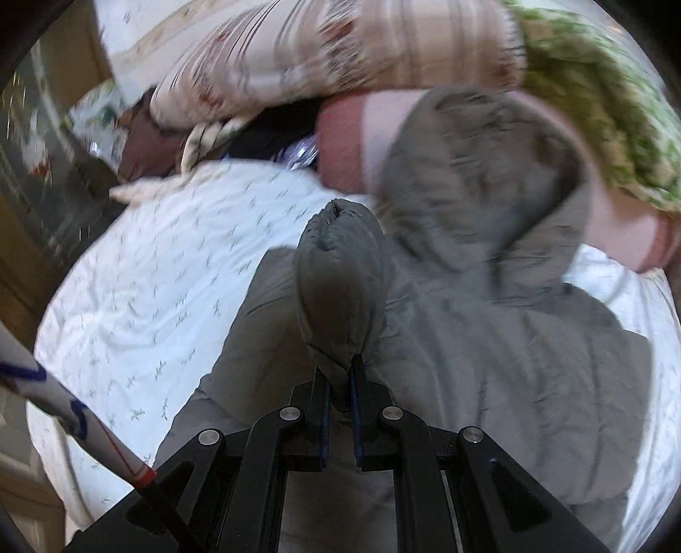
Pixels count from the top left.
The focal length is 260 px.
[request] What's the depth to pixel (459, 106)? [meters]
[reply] 0.233 m.
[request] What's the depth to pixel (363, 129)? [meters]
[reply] 0.363 m.
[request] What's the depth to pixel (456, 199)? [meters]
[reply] 0.255 m.
